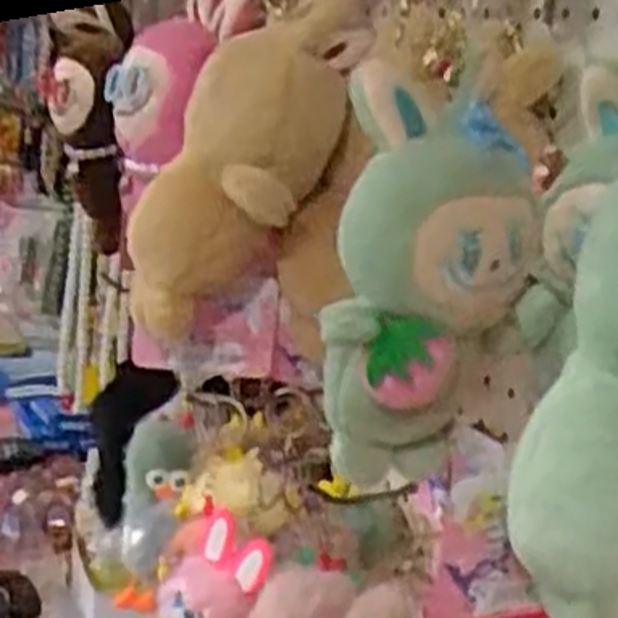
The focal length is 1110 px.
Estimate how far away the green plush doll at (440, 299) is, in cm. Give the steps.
Endpoints: (465, 84), (414, 482)
Actual span ≈ 15.0 cm
Span in pixels = √((465 − 414)² + (482 − 84)²) = 401 px
Depth = focal length × actual span / span in pixels = 1110 × 15.0 / 401 = 41.5 cm
